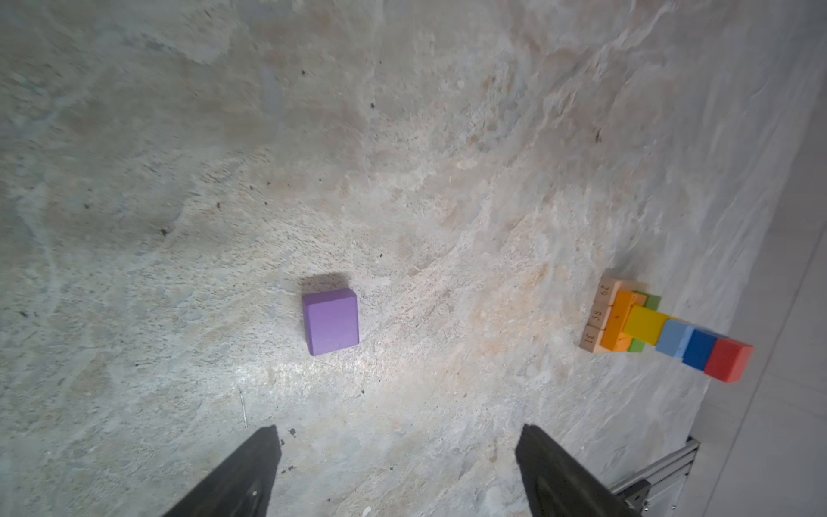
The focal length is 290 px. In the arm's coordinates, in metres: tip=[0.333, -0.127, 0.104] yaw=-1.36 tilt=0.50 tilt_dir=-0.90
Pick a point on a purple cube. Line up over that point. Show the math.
Purple cube: at (331, 313)
Where the gripper would land: (332, 335)
Offset right in the picture ≈ 0.001 m
Offset up in the picture ≈ 0.013 m
Picture right, in the arm's axes = (cos(yaw), sin(yaw)) = (cos(-1.36), sin(-1.36)) = (0.209, -0.978)
Picture up, in the arm's axes = (-sin(yaw), cos(yaw)) = (0.978, 0.209)
Move = offset right · picture right + offset up · picture up = 0.001 · (0.209, -0.978) + 0.013 · (0.978, 0.209) = (0.013, 0.002) m
Goal = tip + move = (0.333, -0.127) + (0.013, 0.002) = (0.346, -0.125) m
Distance to move = √(0.013² + 0.002²) = 0.013 m
Lined up before the move (within 0.02 m)? 0.013 < 0.02, so yes
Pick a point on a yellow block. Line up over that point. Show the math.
Yellow block: at (644, 324)
Where the gripper would land: (332, 335)
Offset right in the picture ≈ 0.290 m
Offset up in the picture ≈ -0.036 m, after correcting for the viewing angle (in raw pixels, the point is above the landing spot)
Picture right, in the arm's axes = (cos(yaw), sin(yaw)) = (cos(-1.36), sin(-1.36)) = (0.209, -0.978)
Picture up, in the arm's axes = (-sin(yaw), cos(yaw)) = (0.978, 0.209)
Move = offset right · picture right + offset up · picture up = 0.290 · (0.209, -0.978) + (-0.036) · (0.978, 0.209) = (0.025, -0.291) m
Goal = tip + move = (0.333, -0.127) + (0.025, -0.291) = (0.358, -0.418) m
Distance to move = √(0.025² + (-0.291)²) = 0.292 m
Lined up before the move (within 0.02 m)? 0.292 ≥ 0.02, so no
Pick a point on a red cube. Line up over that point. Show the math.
Red cube: at (728, 363)
Where the gripper would land: (332, 335)
Offset right in the picture ≈ 0.300 m
Offset up in the picture ≈ -0.049 m
Picture right, in the arm's axes = (cos(yaw), sin(yaw)) = (cos(-1.36), sin(-1.36)) = (0.209, -0.978)
Picture up, in the arm's axes = (-sin(yaw), cos(yaw)) = (0.978, 0.209)
Move = offset right · picture right + offset up · picture up = 0.300 · (0.209, -0.978) + (-0.049) · (0.978, 0.209) = (0.015, -0.304) m
Goal = tip + move = (0.333, -0.127) + (0.015, -0.304) = (0.348, -0.431) m
Distance to move = √(0.015² + (-0.304)²) = 0.304 m
Lined up before the move (within 0.02 m)? 0.304 ≥ 0.02, so no
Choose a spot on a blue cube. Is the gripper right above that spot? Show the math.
Blue cube: at (673, 341)
Where the gripper would land: (332, 335)
Offset right in the picture ≈ 0.288 m
Offset up in the picture ≈ -0.043 m
Picture right, in the arm's axes = (cos(yaw), sin(yaw)) = (cos(-1.36), sin(-1.36)) = (0.209, -0.978)
Picture up, in the arm's axes = (-sin(yaw), cos(yaw)) = (0.978, 0.209)
Move = offset right · picture right + offset up · picture up = 0.288 · (0.209, -0.978) + (-0.043) · (0.978, 0.209) = (0.018, -0.291) m
Goal = tip + move = (0.333, -0.127) + (0.018, -0.291) = (0.351, -0.418) m
Distance to move = √(0.018² + (-0.291)²) = 0.292 m
Lined up (within 0.02 m)? 0.292 ≥ 0.02, so no
